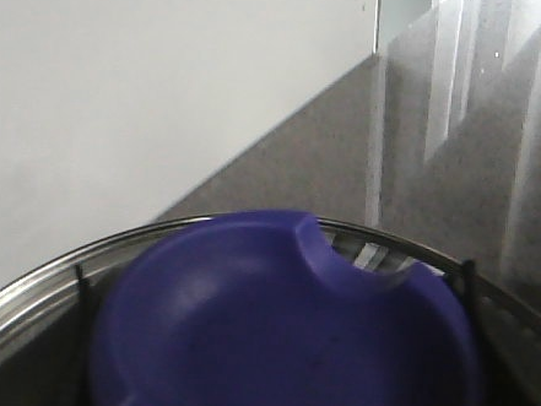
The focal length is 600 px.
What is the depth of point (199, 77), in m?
0.479
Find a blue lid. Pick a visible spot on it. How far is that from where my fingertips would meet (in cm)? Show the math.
Where the fingertips would meet: pixel (284, 315), depth ≈ 11.6 cm
Blue lid: pixel (286, 352), depth ≈ 10.3 cm
Ahead = object depth - fingertip depth = 10.3 - 11.6 = -1.3 cm
Right of the fingertips ≈ 0.0 cm
Down from the fingertips ≈ 0.2 cm
Distance = √(ahead² + right² + down²) = √((-1.3)² + 0.0² + 0.2²) = 1.3 cm
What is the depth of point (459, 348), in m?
0.096
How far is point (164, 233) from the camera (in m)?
0.187
